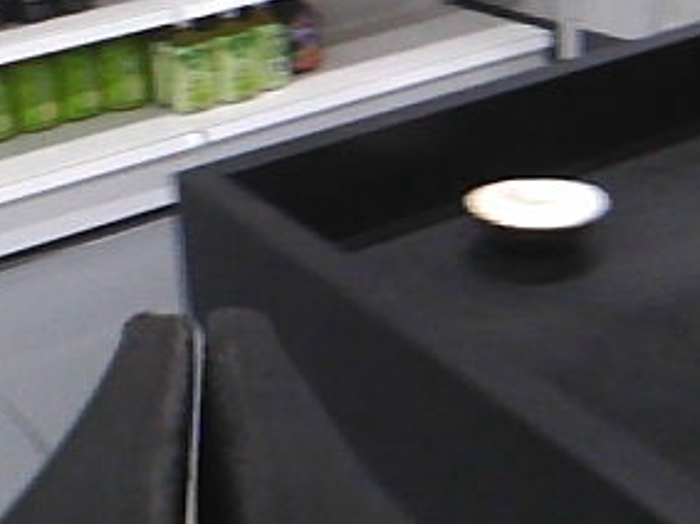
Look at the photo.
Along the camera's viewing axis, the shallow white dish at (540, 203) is 0.8m out.
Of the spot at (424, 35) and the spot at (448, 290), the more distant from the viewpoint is the spot at (424, 35).
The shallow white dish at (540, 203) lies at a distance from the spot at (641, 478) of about 0.3m.
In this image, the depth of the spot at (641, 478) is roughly 0.5m.
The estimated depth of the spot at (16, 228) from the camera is 2.3m.
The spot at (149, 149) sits 2.4m from the camera.
